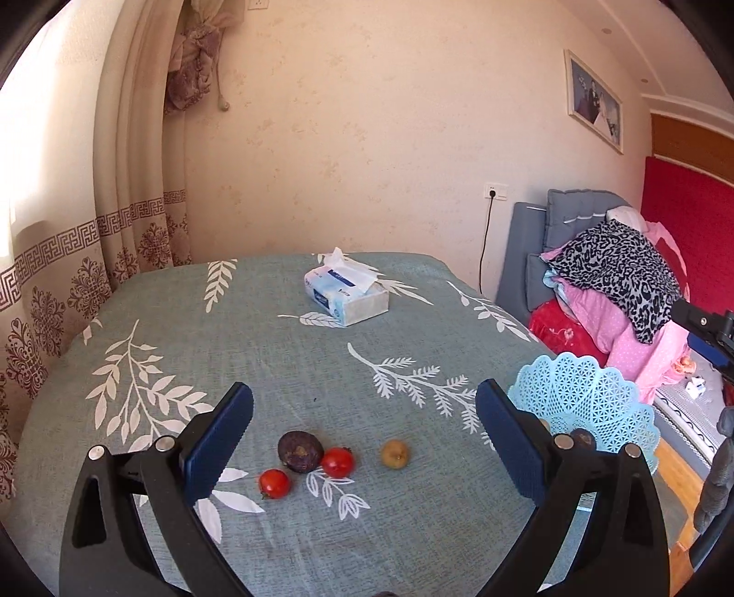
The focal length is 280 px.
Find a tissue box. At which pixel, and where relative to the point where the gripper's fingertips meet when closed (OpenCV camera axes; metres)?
[346, 294], offset (-0.027, -0.048, 0.301)

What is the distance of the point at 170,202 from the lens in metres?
0.881

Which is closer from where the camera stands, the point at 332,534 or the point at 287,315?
the point at 332,534

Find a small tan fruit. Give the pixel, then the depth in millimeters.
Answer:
(395,454), 231 millimeters

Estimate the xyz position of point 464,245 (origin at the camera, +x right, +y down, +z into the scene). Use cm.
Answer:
(55.5, -31.8, 147.6)

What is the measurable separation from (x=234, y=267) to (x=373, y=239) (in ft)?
2.805

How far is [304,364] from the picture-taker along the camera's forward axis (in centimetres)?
35.6

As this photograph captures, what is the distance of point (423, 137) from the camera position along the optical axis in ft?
3.757

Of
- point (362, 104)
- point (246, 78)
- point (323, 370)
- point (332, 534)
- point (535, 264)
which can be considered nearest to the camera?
point (332, 534)

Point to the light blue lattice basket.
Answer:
(591, 399)

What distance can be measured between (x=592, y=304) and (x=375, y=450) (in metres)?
1.385

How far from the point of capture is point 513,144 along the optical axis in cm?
127.2

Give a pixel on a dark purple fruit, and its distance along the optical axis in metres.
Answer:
[300,452], 0.224 metres

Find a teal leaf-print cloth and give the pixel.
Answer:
[229, 349]

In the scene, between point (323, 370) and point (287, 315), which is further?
point (287, 315)

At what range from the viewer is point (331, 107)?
97.9cm

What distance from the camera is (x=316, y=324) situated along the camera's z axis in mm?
435

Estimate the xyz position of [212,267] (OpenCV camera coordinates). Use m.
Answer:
(-0.322, -0.075, 0.536)

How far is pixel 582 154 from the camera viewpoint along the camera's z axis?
1.431 meters

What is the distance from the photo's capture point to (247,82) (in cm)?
82.1

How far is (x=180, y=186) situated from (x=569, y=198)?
198.4 centimetres

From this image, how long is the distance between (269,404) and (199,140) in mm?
1123
